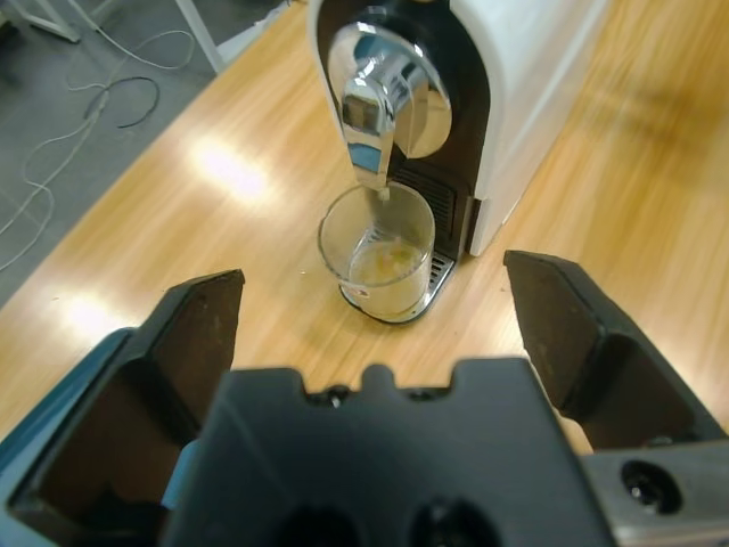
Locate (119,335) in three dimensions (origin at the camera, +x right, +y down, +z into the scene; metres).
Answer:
(-0.238, 0.038, 0.317)

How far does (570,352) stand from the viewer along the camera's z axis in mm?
84

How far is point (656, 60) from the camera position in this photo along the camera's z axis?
1.148 feet

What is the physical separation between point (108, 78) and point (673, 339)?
2.519 m

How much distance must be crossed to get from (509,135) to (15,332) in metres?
0.498

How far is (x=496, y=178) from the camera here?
0.191m

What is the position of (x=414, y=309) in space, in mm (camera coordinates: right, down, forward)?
(33, 11, 263)

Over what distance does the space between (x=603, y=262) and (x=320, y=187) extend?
0.273m

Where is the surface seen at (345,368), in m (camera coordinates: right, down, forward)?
(-0.022, 0.062, 0.285)

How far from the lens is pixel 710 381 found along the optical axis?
0.786ft

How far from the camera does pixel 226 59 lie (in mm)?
1596

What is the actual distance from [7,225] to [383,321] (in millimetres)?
2127

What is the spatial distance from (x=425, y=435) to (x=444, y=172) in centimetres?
17.2

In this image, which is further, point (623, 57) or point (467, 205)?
point (623, 57)

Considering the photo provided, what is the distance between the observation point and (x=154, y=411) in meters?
0.077

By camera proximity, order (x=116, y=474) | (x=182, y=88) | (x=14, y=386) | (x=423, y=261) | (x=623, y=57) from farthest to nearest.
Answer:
(x=182, y=88), (x=623, y=57), (x=14, y=386), (x=423, y=261), (x=116, y=474)

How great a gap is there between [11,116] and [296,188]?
2.593m

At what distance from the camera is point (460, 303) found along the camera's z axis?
29.0 cm

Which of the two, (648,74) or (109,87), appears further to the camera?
(109,87)

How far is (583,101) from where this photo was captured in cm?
34.5

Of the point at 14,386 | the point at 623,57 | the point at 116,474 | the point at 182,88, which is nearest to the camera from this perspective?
the point at 116,474

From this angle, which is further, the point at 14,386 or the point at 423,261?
the point at 14,386

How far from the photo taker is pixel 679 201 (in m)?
0.292
